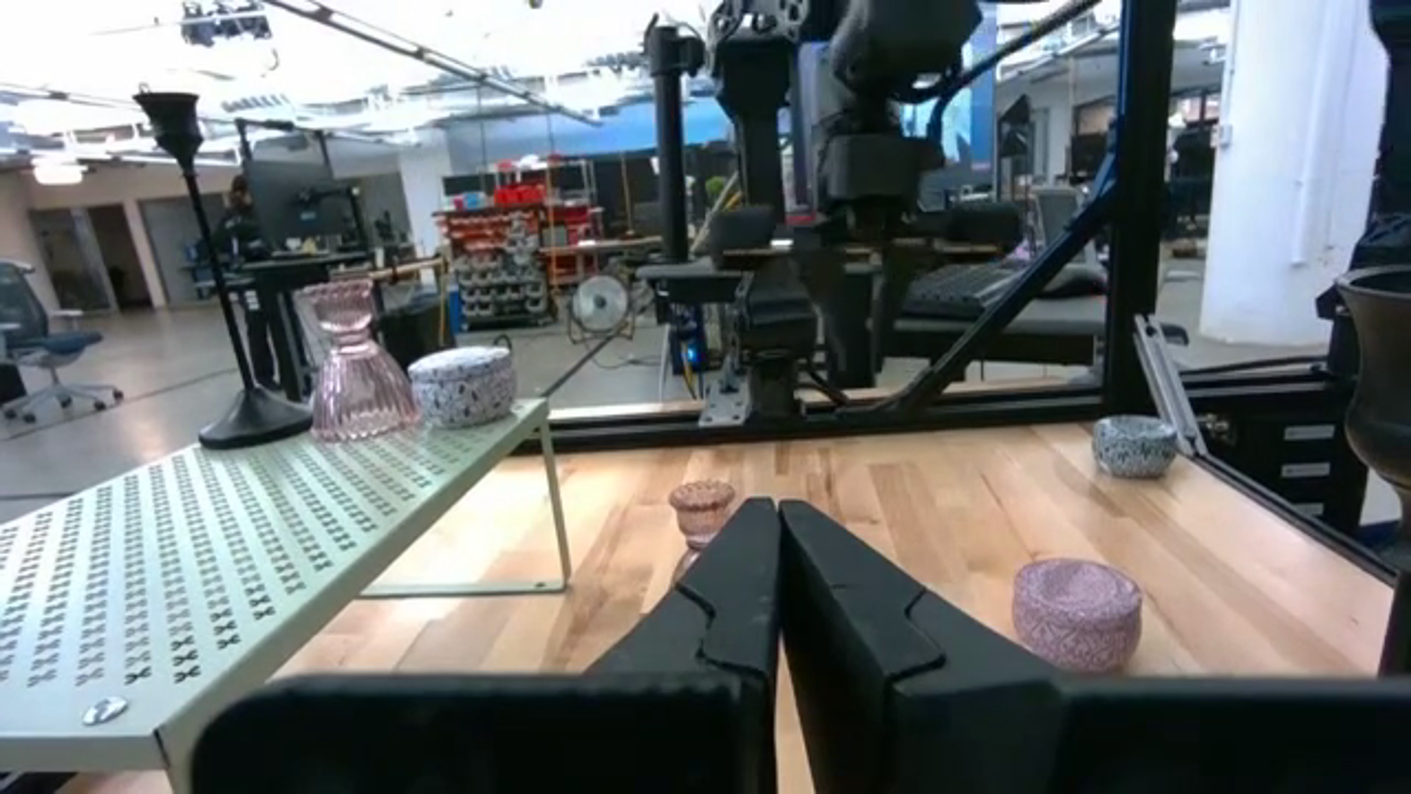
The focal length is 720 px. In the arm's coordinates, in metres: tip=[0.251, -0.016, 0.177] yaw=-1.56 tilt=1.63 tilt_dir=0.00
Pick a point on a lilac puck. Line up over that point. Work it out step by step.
Lilac puck: at (1074, 596)
Going straight down, the gripper lands: below the image
Gap right in the image ≈ 0.167 m
Gap up in the image ≈ 0.234 m
Image right, in the arm's axes = (cos(yaw), sin(yaw)) = (cos(-1.56), sin(-1.56)) = (0.011, -1.000)
Image up, in the arm's axes = (-sin(yaw), cos(yaw)) = (1.000, 0.011)
Move = gap right * image right + gap up * image up = 0.167 * (0.011, -1.000) + 0.234 * (1.000, 0.011) = (0.236, -0.164) m
New position = tip + move = (0.251, -0.016) + (0.236, -0.164) = (0.487, -0.180) m
Distance to move = sqrt(0.236^2 + (-0.164)^2) = 0.287 m
Lined up to begin with (within 0.02 m)? 0.287 >= 0.02, so no
